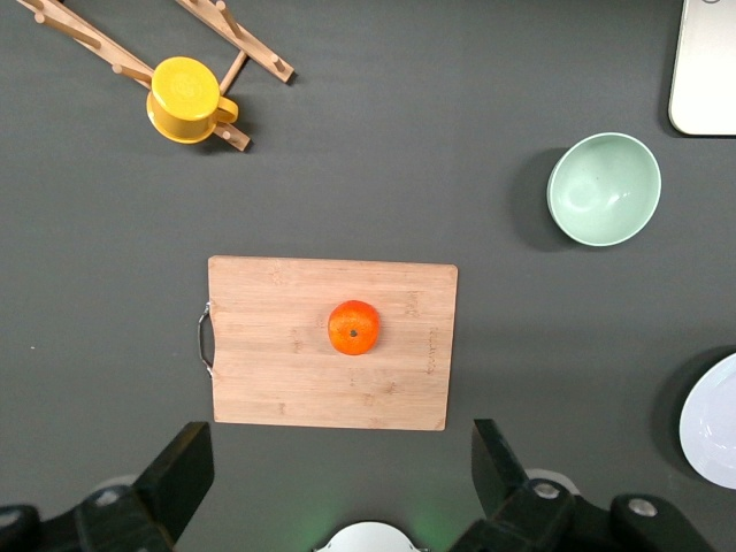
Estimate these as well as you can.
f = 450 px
Would moving the gripper 20cm in its pointing direction leave it still before the orange at (x=353, y=324)? Reply YES or NO.

YES.

